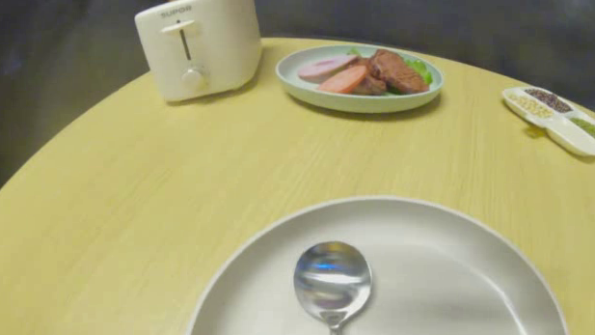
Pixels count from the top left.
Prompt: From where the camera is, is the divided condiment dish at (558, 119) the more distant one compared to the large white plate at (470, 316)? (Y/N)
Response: Y

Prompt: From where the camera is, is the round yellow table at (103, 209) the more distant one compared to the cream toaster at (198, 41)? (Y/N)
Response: N

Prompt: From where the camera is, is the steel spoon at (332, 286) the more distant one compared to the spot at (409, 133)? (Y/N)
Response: N

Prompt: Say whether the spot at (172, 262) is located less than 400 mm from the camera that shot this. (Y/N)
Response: Y

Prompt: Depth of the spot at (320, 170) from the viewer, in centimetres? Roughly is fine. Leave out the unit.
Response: 28

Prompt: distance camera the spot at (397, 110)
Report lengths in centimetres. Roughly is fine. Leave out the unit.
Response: 33

